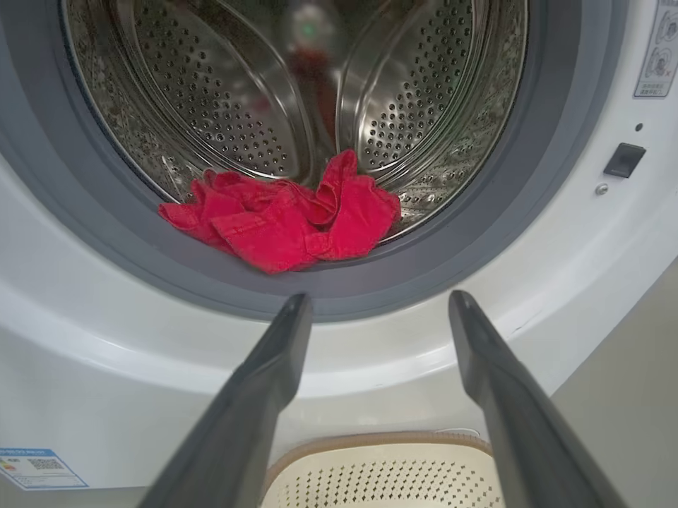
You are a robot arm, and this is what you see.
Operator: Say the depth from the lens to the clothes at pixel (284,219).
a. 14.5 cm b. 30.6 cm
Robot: b
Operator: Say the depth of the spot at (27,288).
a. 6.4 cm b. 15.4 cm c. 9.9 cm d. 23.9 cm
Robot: d
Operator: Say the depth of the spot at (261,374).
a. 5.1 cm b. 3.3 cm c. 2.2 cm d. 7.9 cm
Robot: d
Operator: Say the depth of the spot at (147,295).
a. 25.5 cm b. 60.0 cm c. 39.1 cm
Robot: a
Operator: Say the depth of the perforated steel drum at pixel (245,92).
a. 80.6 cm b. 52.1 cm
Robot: b
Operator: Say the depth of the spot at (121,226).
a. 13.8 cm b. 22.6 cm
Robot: b
